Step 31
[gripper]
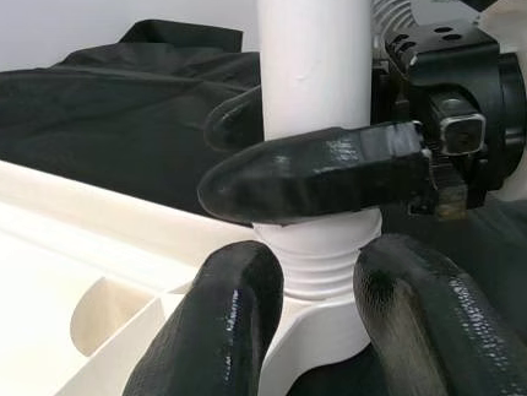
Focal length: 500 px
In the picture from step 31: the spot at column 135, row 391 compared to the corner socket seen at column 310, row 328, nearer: spot at column 135, row 391
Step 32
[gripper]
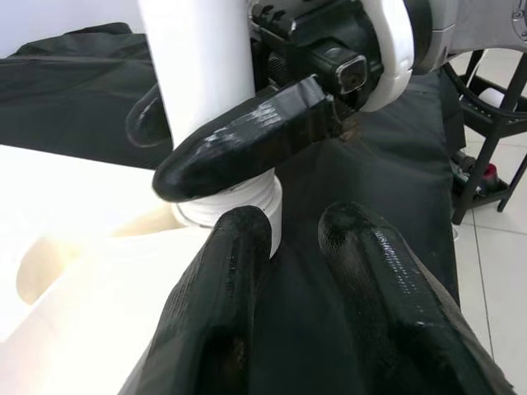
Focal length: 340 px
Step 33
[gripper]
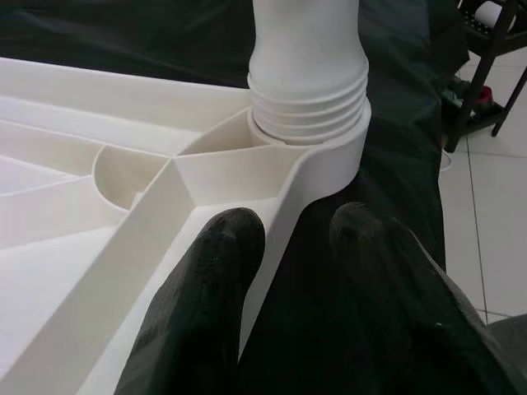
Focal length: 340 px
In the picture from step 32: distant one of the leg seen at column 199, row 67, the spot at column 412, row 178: spot at column 412, row 178
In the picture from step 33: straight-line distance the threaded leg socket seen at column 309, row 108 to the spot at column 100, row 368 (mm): 134
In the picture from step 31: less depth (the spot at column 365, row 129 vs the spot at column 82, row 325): spot at column 365, row 129
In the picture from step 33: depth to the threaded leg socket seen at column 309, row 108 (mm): 141
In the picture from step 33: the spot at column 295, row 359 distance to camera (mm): 119
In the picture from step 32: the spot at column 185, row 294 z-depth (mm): 62
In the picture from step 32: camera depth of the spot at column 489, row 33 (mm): 140
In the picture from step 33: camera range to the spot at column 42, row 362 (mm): 108
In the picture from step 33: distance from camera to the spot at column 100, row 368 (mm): 128
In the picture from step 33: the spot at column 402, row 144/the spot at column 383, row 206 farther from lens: spot at column 402, row 144
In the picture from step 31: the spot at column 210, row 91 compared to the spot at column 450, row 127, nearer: spot at column 450, row 127
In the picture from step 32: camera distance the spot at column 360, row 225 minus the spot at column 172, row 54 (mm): -44
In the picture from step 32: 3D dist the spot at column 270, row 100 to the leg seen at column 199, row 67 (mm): 30
